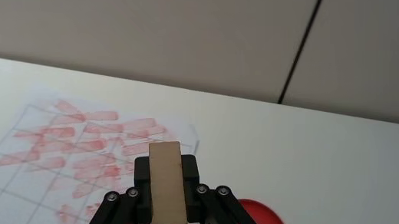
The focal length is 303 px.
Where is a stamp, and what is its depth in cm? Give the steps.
Position in the image: (166, 183)
Edge pixels: (150, 184), (182, 183)
Size in the image = √((182 − 150)² + (184 − 183)²) = 32 px
True size ≈ 1.6 cm
Depth = focal length × true size ÷ size in the image = 303 × 1.6 ÷ 32 = 15.2 cm
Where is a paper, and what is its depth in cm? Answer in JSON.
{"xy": [58, 164], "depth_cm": 30.2}
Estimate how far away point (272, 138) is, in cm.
31.9
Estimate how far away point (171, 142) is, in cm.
16.9
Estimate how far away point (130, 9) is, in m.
0.323
